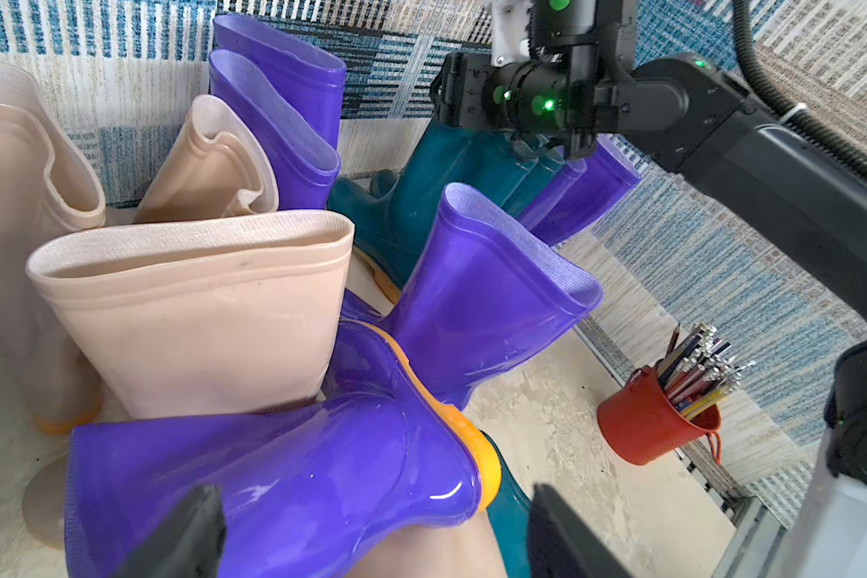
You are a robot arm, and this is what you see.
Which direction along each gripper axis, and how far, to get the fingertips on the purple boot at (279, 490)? Left 5.1 cm, down 11.9 cm and forward 9.3 cm
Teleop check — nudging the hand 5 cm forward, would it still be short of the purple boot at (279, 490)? Yes
